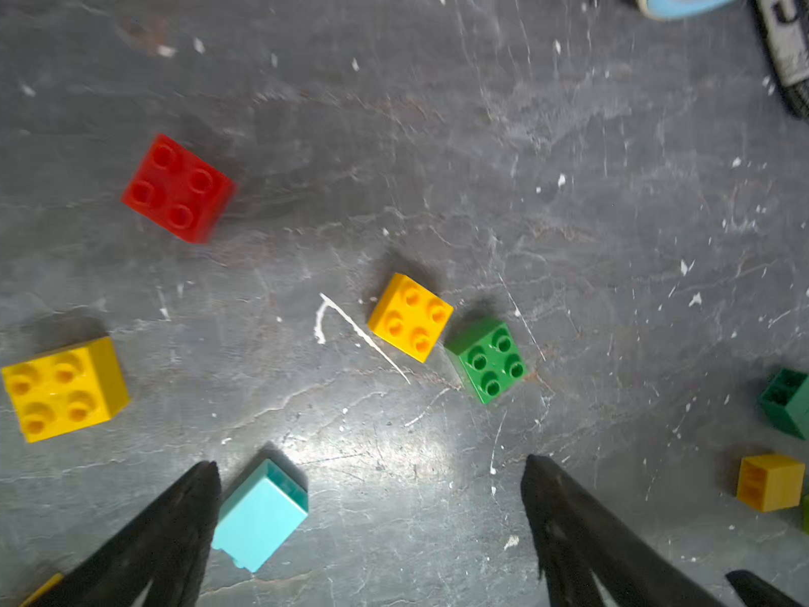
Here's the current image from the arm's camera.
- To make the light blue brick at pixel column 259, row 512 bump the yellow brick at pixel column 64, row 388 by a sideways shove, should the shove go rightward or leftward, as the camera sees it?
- Leftward
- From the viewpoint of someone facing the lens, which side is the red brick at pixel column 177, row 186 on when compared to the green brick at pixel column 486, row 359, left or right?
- Right
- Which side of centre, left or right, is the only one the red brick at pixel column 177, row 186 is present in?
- Left
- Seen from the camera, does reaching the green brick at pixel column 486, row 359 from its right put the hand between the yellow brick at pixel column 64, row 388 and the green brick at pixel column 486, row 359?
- No
